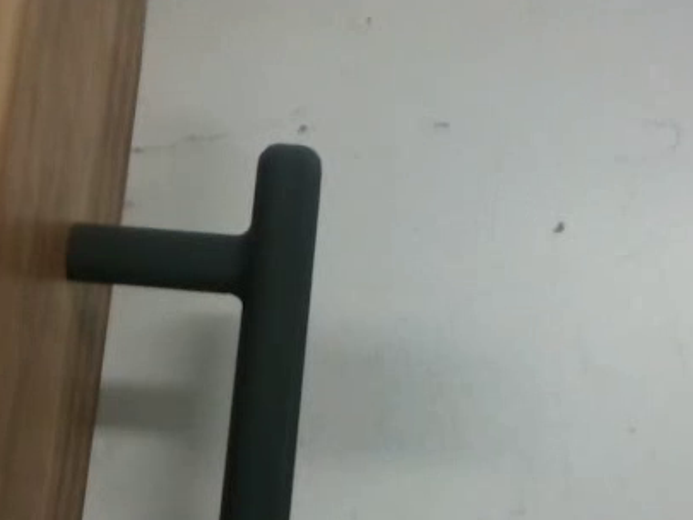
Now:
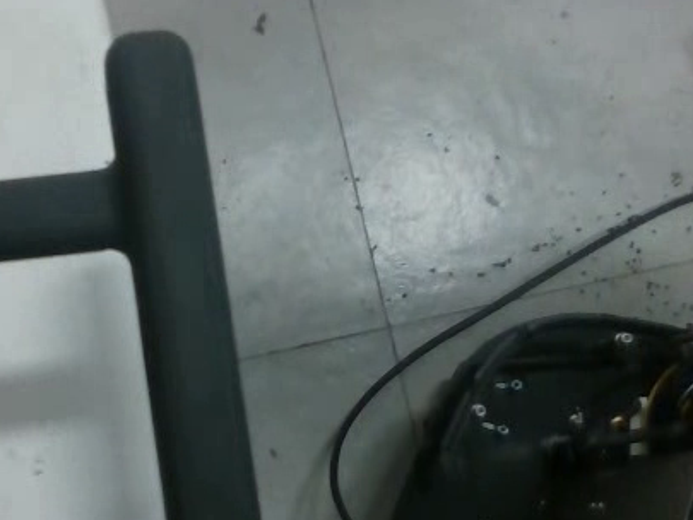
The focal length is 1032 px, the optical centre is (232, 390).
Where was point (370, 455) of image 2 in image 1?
out of view
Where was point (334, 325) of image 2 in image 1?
out of view
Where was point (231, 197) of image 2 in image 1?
out of view
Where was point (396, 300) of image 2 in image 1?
out of view
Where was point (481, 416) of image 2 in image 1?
out of view
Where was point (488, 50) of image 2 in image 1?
out of view
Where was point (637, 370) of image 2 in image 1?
out of view
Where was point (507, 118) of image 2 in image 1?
out of view
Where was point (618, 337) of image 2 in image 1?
out of view
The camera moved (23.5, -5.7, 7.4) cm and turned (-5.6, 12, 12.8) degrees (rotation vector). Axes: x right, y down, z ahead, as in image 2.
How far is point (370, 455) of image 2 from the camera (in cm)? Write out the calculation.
In image 1: out of view, so can't triangulate
Depth ≈ 78.5 cm
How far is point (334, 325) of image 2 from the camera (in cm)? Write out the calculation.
In image 1: out of view, so can't triangulate
Depth ≈ 79.2 cm
